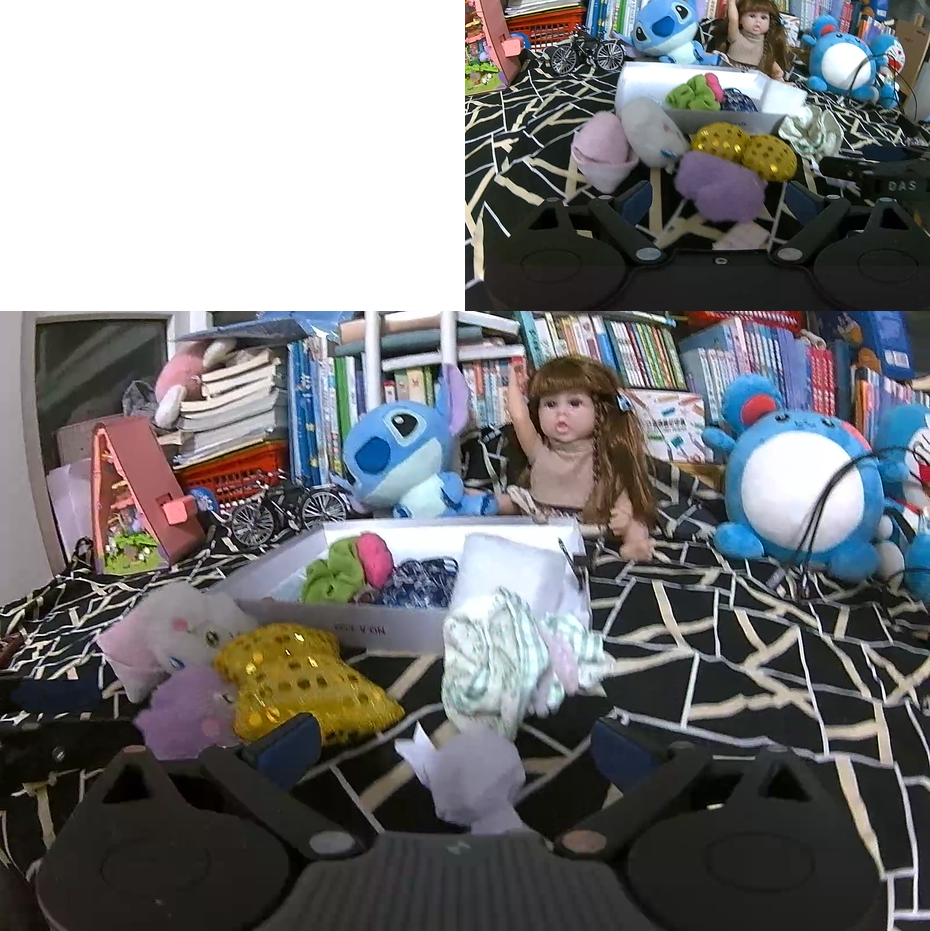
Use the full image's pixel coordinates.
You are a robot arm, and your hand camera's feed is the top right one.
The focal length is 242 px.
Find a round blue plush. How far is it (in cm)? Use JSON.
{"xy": [841, 64], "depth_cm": 56.3}
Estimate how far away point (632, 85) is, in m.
0.41
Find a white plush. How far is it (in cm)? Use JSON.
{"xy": [654, 132], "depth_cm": 20.2}
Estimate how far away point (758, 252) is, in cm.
6.1
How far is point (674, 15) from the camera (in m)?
0.44
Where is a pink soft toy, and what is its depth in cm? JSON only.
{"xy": [603, 148], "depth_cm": 18.4}
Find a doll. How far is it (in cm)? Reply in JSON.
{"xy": [755, 34], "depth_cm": 53.7}
